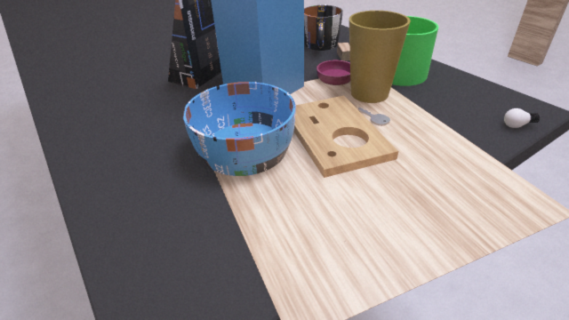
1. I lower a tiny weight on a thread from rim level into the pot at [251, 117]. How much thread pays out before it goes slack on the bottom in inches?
2.1 in
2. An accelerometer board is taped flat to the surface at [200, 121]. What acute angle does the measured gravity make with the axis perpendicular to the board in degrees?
79 degrees
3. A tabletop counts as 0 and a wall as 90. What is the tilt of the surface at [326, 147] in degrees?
1 degree
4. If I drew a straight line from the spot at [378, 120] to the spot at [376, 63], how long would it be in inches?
2.9 in
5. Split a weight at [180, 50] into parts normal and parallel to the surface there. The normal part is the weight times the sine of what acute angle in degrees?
0 degrees
